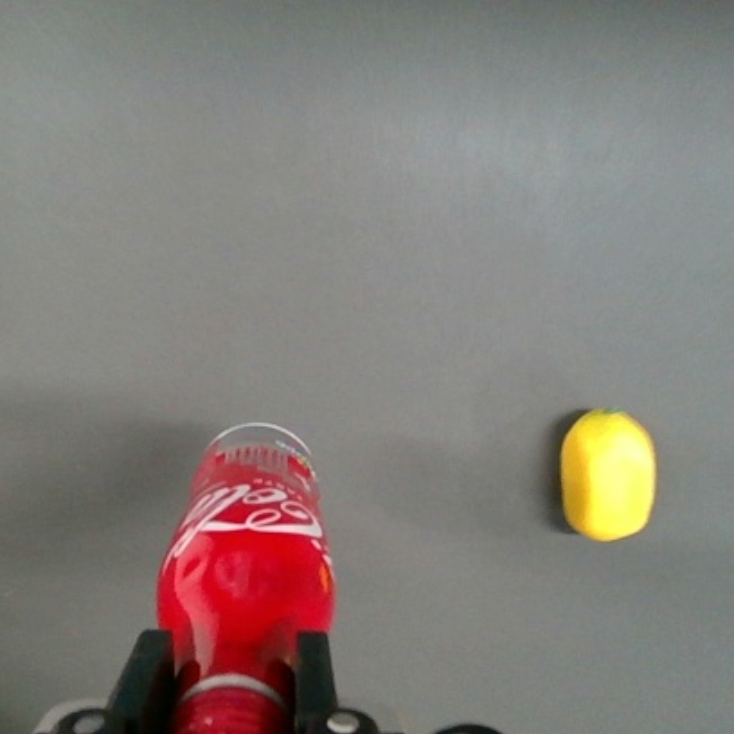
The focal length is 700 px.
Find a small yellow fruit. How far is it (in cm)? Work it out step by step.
Position in the image: (608, 450)
Edges: (608, 409), (608, 540)
Apparent size = 540 - 409 = 131 px
Actual size ~ 8.1 cm
Distance = focal length * actual size / apparent size = 700 * 8.1 / 131 = 43.3 cm
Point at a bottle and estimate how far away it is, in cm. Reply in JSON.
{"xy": [245, 574], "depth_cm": 16.1}
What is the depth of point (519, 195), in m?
0.415
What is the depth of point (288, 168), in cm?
41.0
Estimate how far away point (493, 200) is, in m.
0.415
